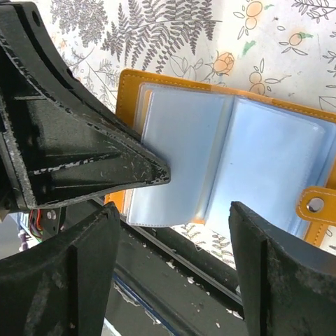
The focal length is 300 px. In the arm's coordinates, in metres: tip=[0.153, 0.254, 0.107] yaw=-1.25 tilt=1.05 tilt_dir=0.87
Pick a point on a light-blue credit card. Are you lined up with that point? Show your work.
Light-blue credit card: pixel (282, 161)
Where the gripper would land if it went straight down: (239, 196)
Offset right in the picture ≈ 0.028 m
Offset up in the picture ≈ 0.022 m
Picture right, in the arm's axes = (cos(yaw), sin(yaw)) = (cos(-1.25), sin(-1.25)) = (0.315, -0.949)
Picture up, in the arm's axes = (-sin(yaw), cos(yaw)) = (0.949, 0.315)
Move = offset right × picture right + offset up × picture up = 0.028 × (0.315, -0.949) + 0.022 × (0.949, 0.315) = (0.030, -0.020) m
New position = tip + move = (0.153, 0.254) + (0.030, -0.020) = (0.183, 0.234) m
Length of the move = √(0.030² + (-0.020)²) = 0.036 m
Lined up (within 0.02 m)? 0.036 ≥ 0.02, so no
